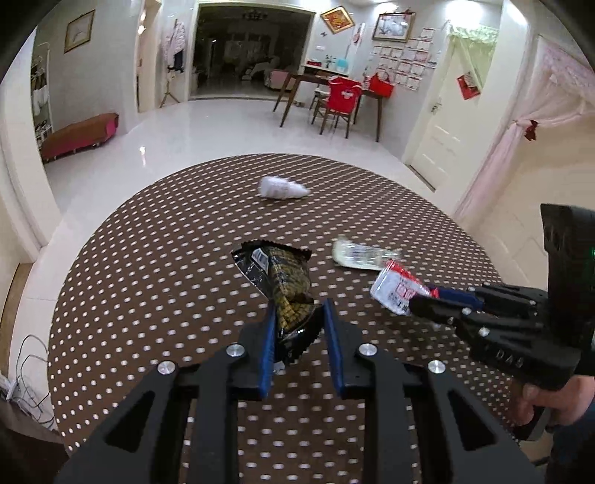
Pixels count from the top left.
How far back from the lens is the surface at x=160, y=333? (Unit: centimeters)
I'd say 15.1 centimeters.
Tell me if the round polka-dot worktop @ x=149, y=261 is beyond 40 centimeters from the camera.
No
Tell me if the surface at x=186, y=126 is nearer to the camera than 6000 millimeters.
Yes
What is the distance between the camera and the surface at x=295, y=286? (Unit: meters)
I'd say 0.134 meters.
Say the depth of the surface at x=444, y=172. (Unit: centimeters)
Depth: 220.1 centimeters.
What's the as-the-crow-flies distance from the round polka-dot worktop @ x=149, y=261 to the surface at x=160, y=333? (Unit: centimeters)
About 7.7 centimeters.
